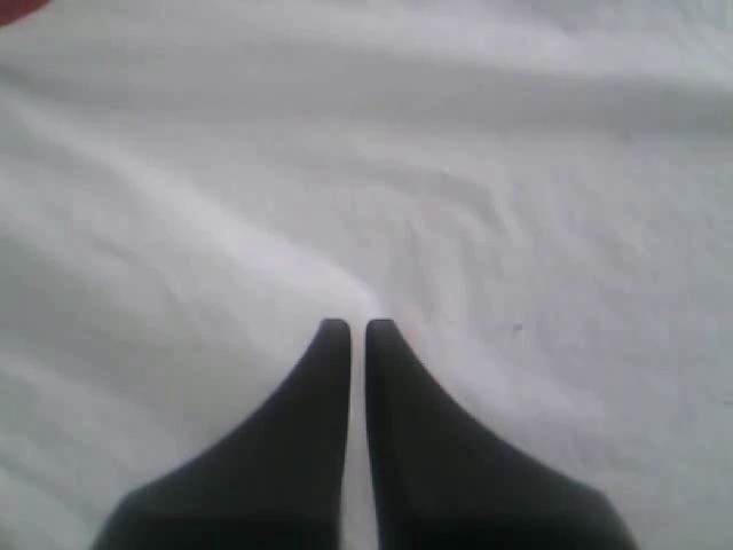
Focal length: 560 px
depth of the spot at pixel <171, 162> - 18.7 centimetres
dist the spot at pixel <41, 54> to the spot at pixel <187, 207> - 6.2 centimetres
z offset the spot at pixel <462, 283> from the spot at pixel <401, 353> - 11.3 centimetres
